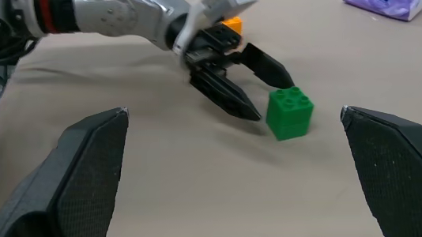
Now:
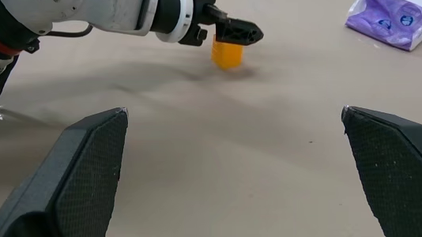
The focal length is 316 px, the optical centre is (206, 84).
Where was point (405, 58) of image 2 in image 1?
[404, 28]
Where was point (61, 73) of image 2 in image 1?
[66, 63]
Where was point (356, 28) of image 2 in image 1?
[353, 3]
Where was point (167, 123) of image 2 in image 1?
[168, 101]
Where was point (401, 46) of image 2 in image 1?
[399, 16]
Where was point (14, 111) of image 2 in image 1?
[24, 99]
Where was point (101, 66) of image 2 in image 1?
[104, 55]
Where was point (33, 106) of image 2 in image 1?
[41, 93]
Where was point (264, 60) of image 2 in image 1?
[261, 39]
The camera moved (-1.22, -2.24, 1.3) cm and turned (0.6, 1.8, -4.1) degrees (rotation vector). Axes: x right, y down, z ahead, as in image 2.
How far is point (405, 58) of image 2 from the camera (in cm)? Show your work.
In image 1: (404, 28)
Lens distortion: small
Without the rotation = (404, 28) rotated by (-0.6, -1.8, 4.1) degrees = (393, 46)
Disparity in x = 393 - 405 = -12 px
Pixels from centre = 393 - 206 = 187 px
Depth = (focal length * move right - pixels from centre * move ahead) / disparity = (316 * (-1.22) - 187 * 1.3) / (-12) = (-385.52 - 243.1) / (-12) = -628.62 / (-12) = 52.4 cm
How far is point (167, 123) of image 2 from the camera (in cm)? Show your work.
In image 1: (168, 101)
Lens distortion: small
Without the rotation = (168, 101) rotated by (-0.6, -1.8, 4.1) degrees = (157, 101)
Disparity in y = 101 - 123 = -22 px
Pixels from centre = 101 - 84 = 17 px
Depth = (focal length * move down - pixels from centre * move ahead) / disparity = (316 * (-2.24) - 17 * 1.3) / (-22) = (-707.84 - 22.1) / (-22) = -729.94 / (-22) = 33.2 cm
